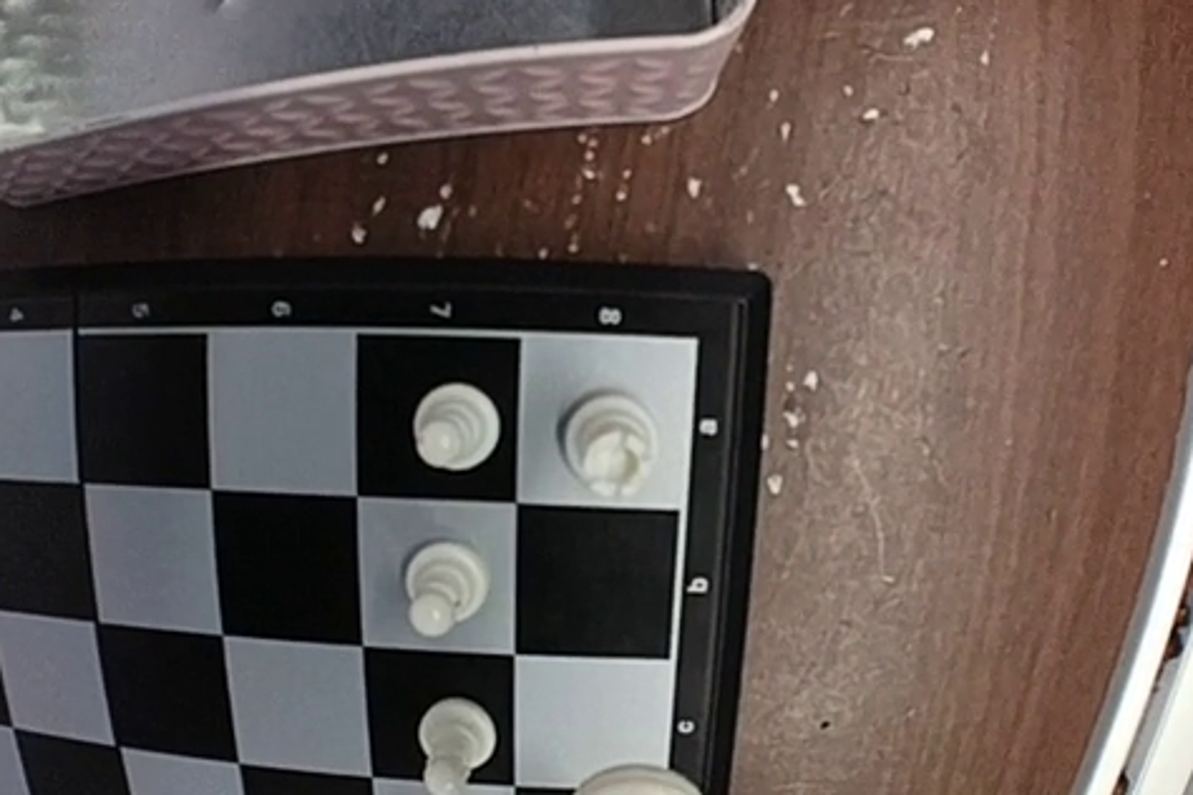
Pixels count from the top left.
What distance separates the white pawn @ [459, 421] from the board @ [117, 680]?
10.2 cm
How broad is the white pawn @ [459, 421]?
1.6 cm
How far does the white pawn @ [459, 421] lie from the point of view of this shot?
15.2 cm
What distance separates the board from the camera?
16.4 cm
